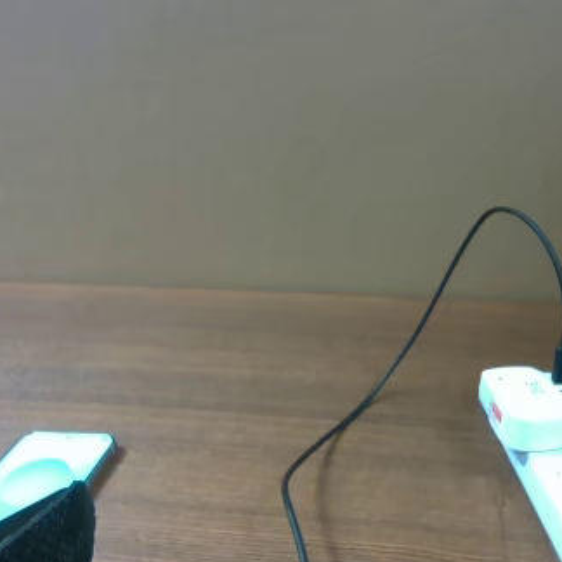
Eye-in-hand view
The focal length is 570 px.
Relative to the gripper, how far over to the left or right is the phone? In cm, please. Leave out the unit. Use signs: + is left.
=> 20.9
Is the gripper going to be short of the phone even after moving 40 centimetres in the direction it points? Write 1 for yes and 0 for no.
=> 0
